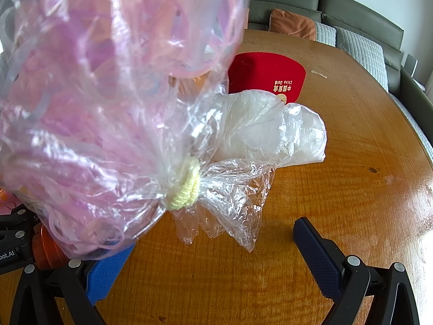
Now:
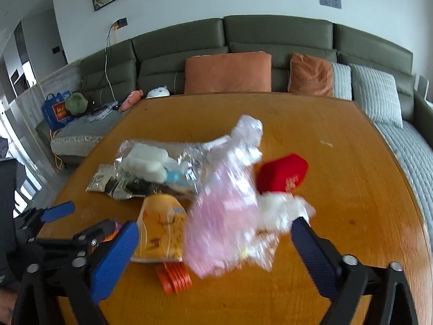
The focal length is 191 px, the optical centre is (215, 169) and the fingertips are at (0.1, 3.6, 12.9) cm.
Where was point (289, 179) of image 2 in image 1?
[279, 82]
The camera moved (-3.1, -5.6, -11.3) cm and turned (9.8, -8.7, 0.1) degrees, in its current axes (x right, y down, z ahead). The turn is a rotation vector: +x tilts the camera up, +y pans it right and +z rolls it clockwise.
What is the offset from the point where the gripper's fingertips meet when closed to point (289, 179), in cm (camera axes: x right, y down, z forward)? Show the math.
Match in image 1: (279, 82)
Lens distortion: too large to triangulate
Estimated depth ≈ 23.6 cm
Right of the camera ≈ 9.7 cm
Down from the camera ≈ 1.2 cm
Offset = (right, down, depth) − fingertips = (9.7, 1.2, 23.6) − (0.1, 3.6, 12.9) = (9.6, -2.4, 10.7) cm
Between the fingers? no
